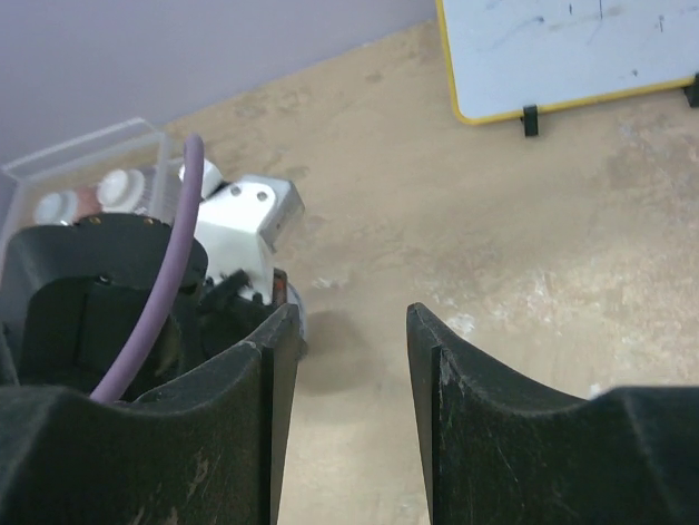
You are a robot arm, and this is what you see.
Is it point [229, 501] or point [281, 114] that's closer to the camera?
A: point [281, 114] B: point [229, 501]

B

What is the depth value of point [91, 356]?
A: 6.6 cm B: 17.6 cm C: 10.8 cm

B

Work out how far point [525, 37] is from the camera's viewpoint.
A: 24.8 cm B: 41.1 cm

B

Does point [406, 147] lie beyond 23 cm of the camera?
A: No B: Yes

B

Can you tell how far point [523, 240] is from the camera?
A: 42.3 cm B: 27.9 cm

A

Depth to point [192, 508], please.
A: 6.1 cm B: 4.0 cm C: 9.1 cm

A

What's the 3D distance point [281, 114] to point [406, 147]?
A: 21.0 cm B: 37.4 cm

A

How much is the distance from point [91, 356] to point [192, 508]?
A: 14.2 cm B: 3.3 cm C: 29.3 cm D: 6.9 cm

A

